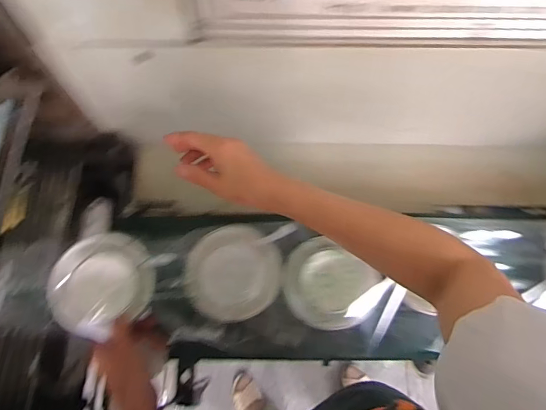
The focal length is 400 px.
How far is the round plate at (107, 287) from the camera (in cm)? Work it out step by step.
Endpoints: (100, 233), (100, 342)
True size ≈ 13.3 cm
Size in pixels = 342 − 233 = 109 px
Depth = focal length × true size / size in pixels = 400 × 13.3 / 109 = 48.8 cm
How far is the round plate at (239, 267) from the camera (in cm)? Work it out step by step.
Endpoints: (184, 273), (281, 273)
True size ≈ 12.1 cm
Size in pixels = 281 − 184 = 97 px
Depth = focal length × true size / size in pixels = 400 × 12.1 / 97 = 49.9 cm
